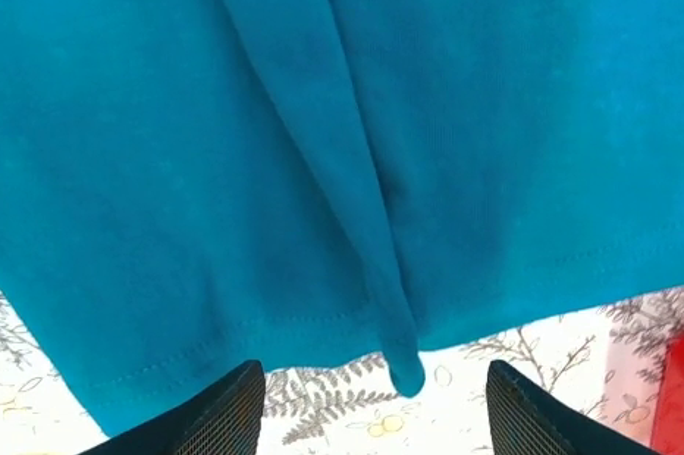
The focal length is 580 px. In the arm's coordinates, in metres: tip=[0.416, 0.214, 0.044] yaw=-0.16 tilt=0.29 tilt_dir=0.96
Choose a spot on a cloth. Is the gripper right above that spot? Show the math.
Cloth: pixel (210, 151)
Spot straight below the gripper: (365, 320)
Gap right in the image ≈ -0.036 m
Gap up in the image ≈ 0.052 m
Image right, in the arm's axes = (cos(yaw), sin(yaw)) = (cos(-0.16), sin(-0.16)) = (0.987, -0.159)
Image up, in the arm's axes = (-sin(yaw), cos(yaw)) = (0.159, 0.987)
Move = gap right * image right + gap up * image up = -0.036 * (0.987, -0.159) + 0.052 * (0.159, 0.987) = (-0.027, 0.057) m
New position = tip + move = (0.416, 0.214) + (-0.027, 0.057) = (0.389, 0.271) m
Distance to move = sqrt((-0.027)^2 + 0.057^2) = 0.063 m
Lined up (within 0.02 m)? 0.063 >= 0.02, so no
